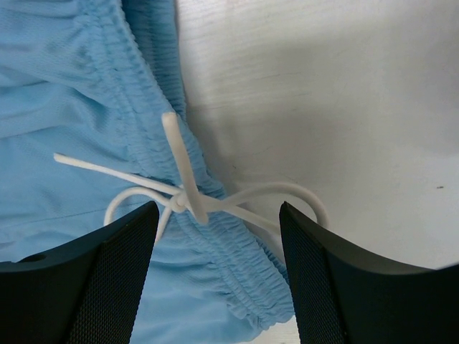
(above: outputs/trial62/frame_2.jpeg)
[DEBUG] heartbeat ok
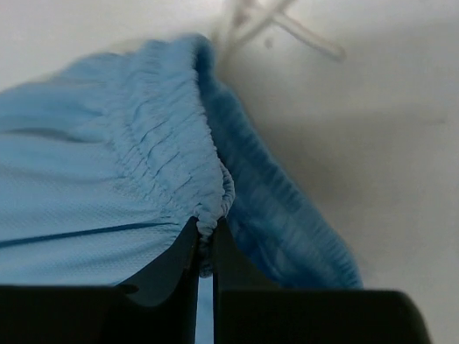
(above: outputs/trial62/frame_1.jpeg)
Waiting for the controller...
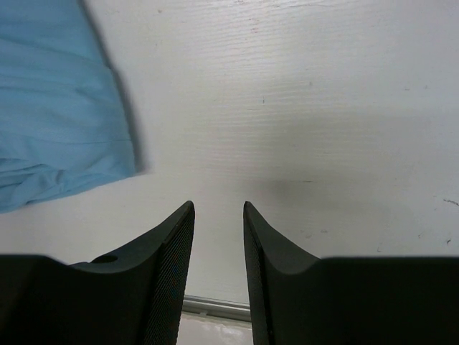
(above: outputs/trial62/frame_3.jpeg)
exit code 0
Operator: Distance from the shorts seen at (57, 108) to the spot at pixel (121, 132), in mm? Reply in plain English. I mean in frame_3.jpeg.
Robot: roughly 63 mm
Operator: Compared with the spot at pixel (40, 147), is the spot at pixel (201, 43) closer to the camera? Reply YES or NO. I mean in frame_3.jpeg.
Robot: YES.
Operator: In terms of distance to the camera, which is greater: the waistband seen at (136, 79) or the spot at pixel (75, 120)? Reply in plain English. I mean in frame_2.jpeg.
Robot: I think the spot at pixel (75, 120).
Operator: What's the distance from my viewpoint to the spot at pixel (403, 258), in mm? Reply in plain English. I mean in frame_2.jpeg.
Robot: Roughly 237 mm.
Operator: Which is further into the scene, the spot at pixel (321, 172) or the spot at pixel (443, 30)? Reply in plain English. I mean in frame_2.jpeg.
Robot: the spot at pixel (321, 172)
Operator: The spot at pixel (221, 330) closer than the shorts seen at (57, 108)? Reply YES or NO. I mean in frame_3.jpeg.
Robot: NO.
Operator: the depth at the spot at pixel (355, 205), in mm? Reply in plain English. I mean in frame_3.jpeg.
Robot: 241 mm or so.
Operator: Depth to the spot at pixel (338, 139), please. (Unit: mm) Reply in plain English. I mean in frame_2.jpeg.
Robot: 189 mm.
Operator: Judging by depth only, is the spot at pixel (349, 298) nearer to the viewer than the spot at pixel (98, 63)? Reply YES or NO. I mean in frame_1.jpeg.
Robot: YES.
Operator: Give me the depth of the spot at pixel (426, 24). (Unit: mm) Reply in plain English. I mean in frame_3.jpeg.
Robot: I'd say 180 mm.
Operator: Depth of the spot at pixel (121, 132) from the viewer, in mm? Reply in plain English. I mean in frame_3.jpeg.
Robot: 251 mm, roughly.
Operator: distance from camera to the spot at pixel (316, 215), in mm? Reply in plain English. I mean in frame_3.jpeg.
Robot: About 253 mm.
